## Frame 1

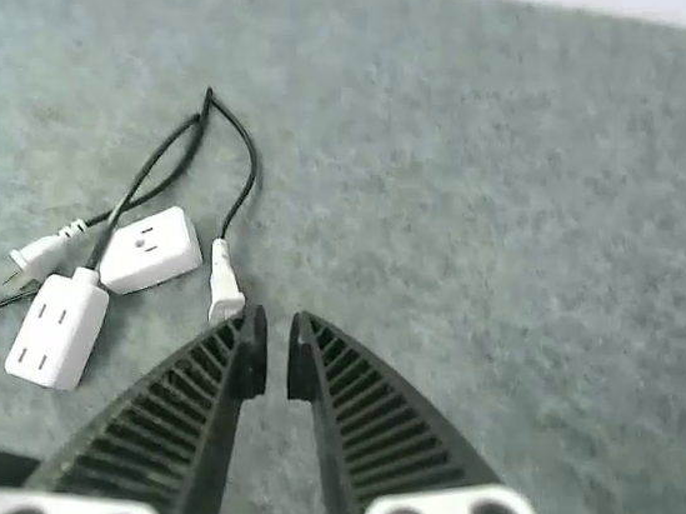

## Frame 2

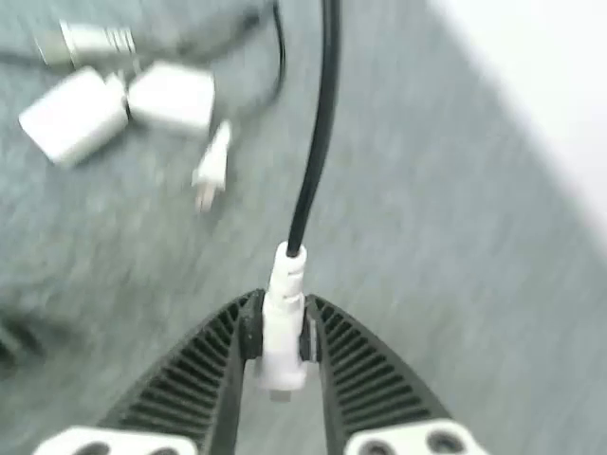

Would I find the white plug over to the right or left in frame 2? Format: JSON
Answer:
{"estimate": "left"}
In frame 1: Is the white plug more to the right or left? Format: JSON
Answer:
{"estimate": "left"}
